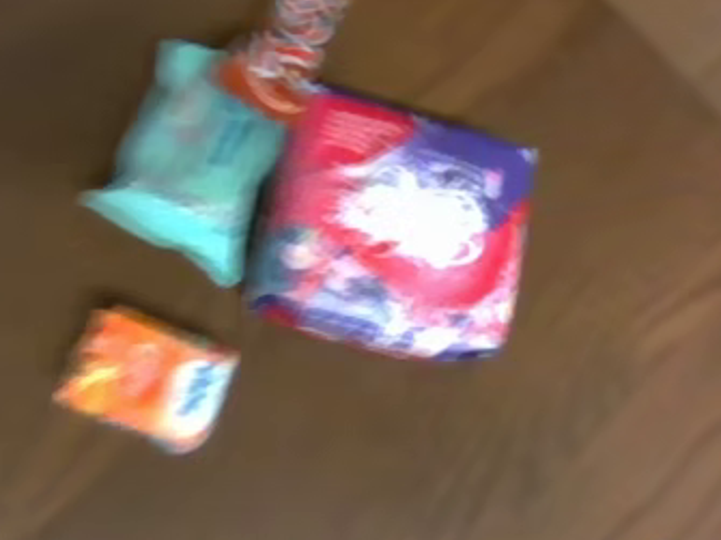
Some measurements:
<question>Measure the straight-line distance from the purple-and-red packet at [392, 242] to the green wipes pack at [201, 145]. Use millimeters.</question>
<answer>118</answer>
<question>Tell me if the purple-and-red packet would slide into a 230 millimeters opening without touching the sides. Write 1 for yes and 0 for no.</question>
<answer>1</answer>
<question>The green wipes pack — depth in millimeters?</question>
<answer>380</answer>
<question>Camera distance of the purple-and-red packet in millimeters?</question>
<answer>356</answer>
